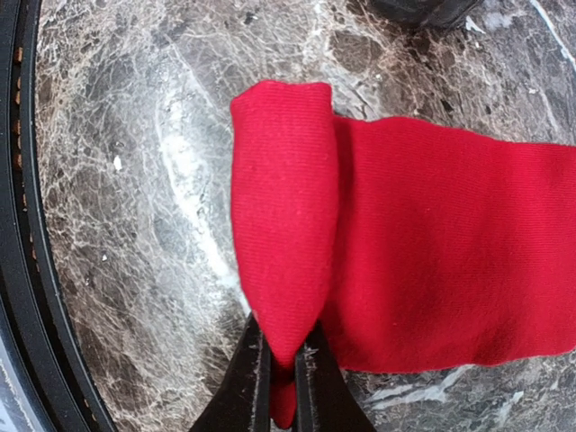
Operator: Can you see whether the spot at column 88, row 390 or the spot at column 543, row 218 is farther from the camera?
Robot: the spot at column 88, row 390
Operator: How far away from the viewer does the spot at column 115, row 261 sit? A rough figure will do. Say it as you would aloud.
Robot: four inches
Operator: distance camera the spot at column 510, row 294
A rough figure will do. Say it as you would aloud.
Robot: three inches
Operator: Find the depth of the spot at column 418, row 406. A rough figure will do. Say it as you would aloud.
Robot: four inches
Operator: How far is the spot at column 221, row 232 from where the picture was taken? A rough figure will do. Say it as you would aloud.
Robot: four inches
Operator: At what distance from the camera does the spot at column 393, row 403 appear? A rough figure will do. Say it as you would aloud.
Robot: four inches
